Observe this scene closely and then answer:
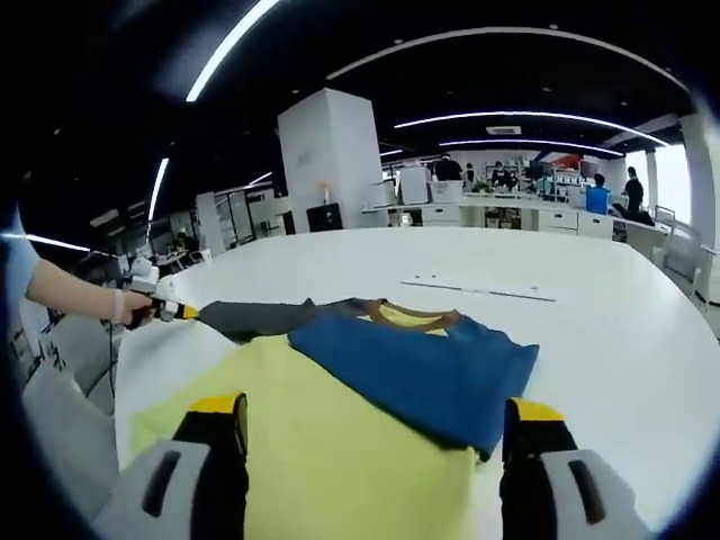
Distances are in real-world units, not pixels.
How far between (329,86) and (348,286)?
3270 mm

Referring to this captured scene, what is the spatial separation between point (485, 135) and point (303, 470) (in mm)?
6960

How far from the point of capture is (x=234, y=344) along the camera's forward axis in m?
0.33

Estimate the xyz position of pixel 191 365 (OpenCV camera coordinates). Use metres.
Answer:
(-0.287, 0.122, 0.280)

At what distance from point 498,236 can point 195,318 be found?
942 millimetres

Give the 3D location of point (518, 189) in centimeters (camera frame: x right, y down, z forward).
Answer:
(354.3, -240.4, 463.9)

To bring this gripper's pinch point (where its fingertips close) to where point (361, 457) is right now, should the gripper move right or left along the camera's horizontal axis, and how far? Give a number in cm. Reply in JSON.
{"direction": "left", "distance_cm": 2.0}

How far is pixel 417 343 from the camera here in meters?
0.27

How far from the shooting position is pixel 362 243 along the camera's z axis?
0.88 meters

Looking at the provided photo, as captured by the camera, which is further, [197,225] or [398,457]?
[197,225]

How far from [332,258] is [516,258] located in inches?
21.14

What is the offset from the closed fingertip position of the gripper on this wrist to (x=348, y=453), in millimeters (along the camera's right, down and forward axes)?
(-31, 76, 25)

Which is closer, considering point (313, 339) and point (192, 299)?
point (313, 339)

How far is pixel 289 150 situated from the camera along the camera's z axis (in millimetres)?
2793

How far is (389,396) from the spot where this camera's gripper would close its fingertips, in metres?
0.09

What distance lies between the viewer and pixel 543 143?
4229 mm

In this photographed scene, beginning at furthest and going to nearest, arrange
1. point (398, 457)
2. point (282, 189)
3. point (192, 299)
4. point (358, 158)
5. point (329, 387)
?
1. point (282, 189)
2. point (358, 158)
3. point (192, 299)
4. point (329, 387)
5. point (398, 457)

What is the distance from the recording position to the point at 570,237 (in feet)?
2.09

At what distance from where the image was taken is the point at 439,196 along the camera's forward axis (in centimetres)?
220.3

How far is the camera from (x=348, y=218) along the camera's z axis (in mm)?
2790

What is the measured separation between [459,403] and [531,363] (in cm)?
9.2

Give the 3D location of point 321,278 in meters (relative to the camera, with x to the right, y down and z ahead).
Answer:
(-0.127, -0.023, 0.571)

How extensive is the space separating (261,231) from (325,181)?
12.679 feet

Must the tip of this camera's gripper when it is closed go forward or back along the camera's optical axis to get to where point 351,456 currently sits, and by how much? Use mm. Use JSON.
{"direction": "forward", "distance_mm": 23}

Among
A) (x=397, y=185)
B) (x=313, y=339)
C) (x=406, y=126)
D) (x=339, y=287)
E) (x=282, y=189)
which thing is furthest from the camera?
(x=406, y=126)

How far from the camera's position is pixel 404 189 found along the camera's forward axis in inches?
92.29

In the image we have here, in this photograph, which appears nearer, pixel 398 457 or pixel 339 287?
pixel 398 457
